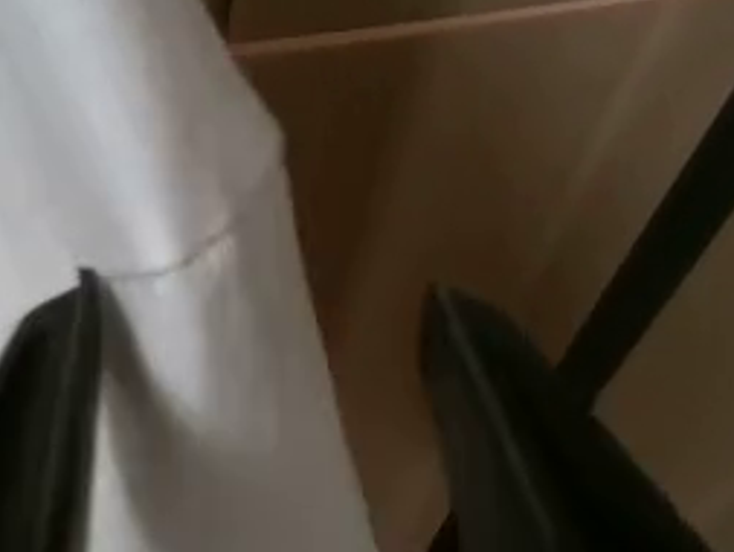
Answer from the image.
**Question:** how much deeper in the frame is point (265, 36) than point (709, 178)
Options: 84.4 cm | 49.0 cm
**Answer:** 49.0 cm

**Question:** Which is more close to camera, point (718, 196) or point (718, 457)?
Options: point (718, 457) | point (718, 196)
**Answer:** point (718, 196)

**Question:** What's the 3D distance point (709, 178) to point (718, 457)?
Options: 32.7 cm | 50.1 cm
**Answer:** 50.1 cm

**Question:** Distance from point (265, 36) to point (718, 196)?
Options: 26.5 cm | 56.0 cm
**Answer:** 56.0 cm

